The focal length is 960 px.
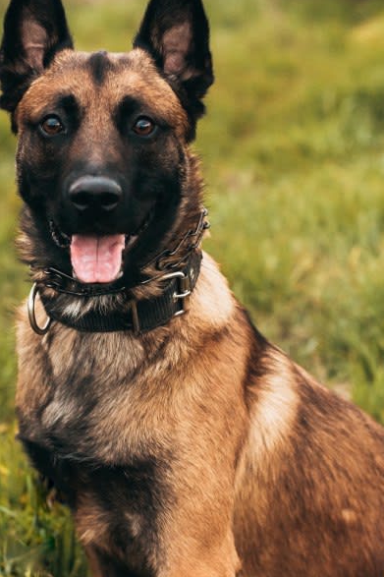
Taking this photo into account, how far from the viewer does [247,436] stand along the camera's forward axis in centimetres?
229

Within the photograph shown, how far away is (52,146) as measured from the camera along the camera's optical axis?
2.24 m

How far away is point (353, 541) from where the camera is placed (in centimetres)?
235

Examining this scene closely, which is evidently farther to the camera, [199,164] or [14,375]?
[14,375]

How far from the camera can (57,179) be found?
7.23 feet

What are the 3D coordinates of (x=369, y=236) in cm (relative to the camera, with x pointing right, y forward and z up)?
(81, 441, 23)

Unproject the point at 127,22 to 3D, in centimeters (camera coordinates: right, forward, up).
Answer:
(-58, 860, 236)

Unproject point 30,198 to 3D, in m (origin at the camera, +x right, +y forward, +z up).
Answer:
(-0.39, 2.31, 0.22)

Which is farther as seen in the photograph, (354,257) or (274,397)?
(354,257)

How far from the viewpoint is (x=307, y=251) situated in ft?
14.4

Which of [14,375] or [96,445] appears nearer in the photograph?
[96,445]

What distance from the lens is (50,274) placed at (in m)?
2.31

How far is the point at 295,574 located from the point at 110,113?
120 cm

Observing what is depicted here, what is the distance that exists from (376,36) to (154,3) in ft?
19.8

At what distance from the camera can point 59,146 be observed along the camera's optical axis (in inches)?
87.7

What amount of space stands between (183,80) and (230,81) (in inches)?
200

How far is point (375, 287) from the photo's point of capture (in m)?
3.77

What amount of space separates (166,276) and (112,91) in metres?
0.45

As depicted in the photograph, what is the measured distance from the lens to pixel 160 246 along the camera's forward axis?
228 cm

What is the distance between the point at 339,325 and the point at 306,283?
0.45 meters

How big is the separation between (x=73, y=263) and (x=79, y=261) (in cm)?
2
